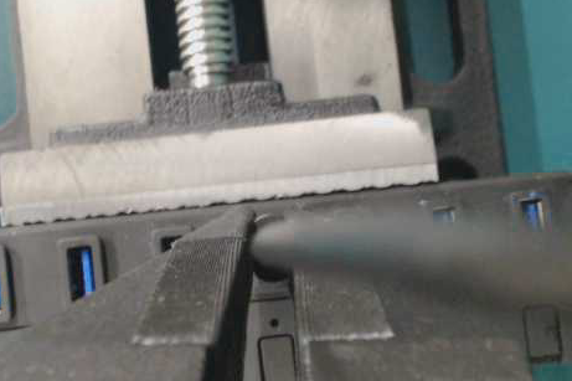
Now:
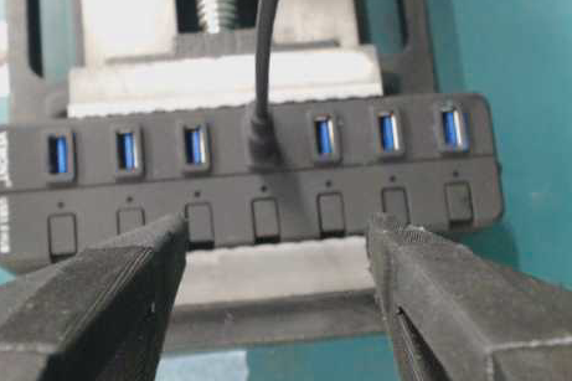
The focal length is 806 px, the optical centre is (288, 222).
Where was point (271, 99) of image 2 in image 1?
[283, 193]
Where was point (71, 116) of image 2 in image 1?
[4, 222]
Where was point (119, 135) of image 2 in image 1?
[72, 251]
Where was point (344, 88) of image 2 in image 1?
[385, 171]
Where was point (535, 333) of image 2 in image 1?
on the gripper
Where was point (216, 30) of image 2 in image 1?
[205, 81]
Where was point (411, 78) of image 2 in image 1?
[467, 122]
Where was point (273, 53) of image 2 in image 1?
[285, 121]
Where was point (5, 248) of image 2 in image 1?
out of view
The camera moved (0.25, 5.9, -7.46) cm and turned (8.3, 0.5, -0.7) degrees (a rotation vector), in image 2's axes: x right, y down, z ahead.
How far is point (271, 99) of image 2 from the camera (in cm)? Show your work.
In image 1: (283, 193)
Lens distortion: small
Corrected for the turn = (283, 193) rotated by (-8.3, -0.5, 0.7) degrees = (276, 310)
Disparity in y = 310 - 99 = 211 px
Pixels from centre = 310 - 222 = 88 px
Depth = (focal length * move down - pixels from centre * move ahead) / disparity = (806 * 5.9 - 88 * (-7.46)) / 211 = (4755.4 - (-656.48)) / 211 = 5411.88 / 211 = 25.6 cm
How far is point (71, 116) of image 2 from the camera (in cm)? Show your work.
In image 1: (4, 222)
Lens distortion: small
Corrected for the turn = (4, 222) rotated by (-8.3, -0.5, 0.7) degrees = (-8, 336)
Disparity in y = 336 - 116 = 220 px
Pixels from centre = 336 - 222 = 114 px
Depth = (focal length * move down - pixels from centre * move ahead) / disparity = (806 * 5.9 - 114 * (-7.46)) / 220 = (4755.4 - (-850.44)) / 220 = 5605.84 / 220 = 25.5 cm
